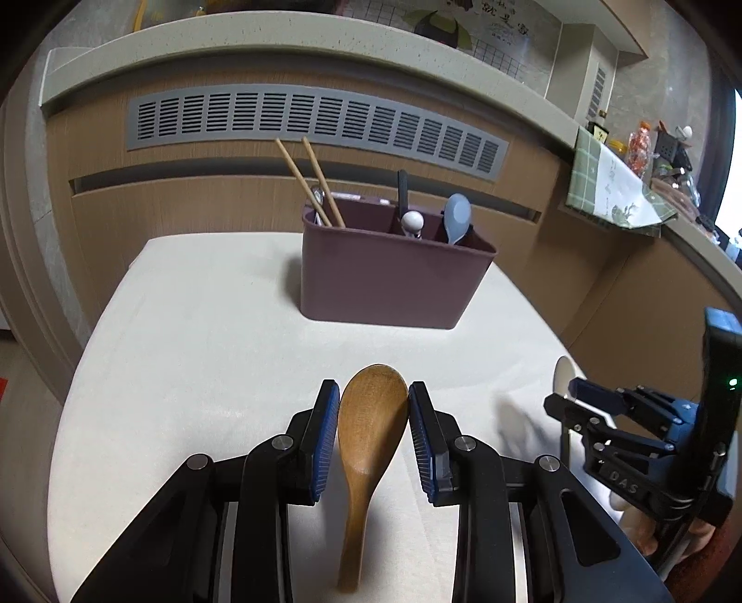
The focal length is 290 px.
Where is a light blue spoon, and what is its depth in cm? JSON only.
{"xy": [457, 212], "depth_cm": 28.9}
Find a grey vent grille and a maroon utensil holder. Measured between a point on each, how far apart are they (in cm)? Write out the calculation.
Grey vent grille: at (235, 112), depth ≈ 26.5 cm
Maroon utensil holder: at (364, 273), depth ≈ 24.8 cm
Offset across the image ≈ 27.7 cm
Depth offset = 26.5 - 24.8 = 1.7 cm
Total distance = √(offset across the image² + depth offset²) = √(27.7² + 1.7²) = 27.8 cm
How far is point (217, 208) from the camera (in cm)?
34.5
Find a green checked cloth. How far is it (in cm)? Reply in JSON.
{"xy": [604, 200], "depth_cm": 42.0}
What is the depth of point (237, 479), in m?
0.063
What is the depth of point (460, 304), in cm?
28.9
